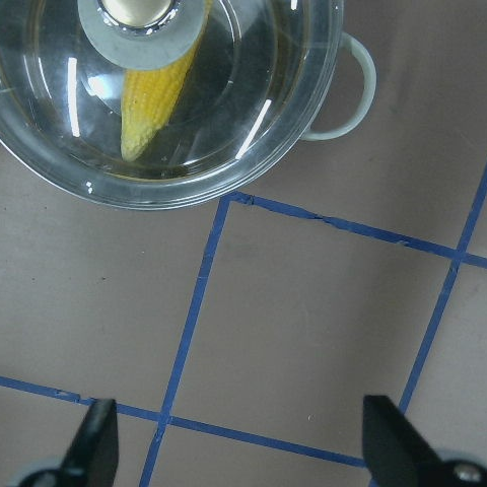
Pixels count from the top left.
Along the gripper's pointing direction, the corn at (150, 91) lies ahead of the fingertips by 0.193 m.
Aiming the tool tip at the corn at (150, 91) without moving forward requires 0.050 m left and 0.145 m up.
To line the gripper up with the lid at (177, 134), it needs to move 0.034 m left.
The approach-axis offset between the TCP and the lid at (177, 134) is 0.250 m.
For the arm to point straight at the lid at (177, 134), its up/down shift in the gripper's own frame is 0.122 m up.
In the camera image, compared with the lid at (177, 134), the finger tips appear lower.
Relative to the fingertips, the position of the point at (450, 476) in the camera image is lower.
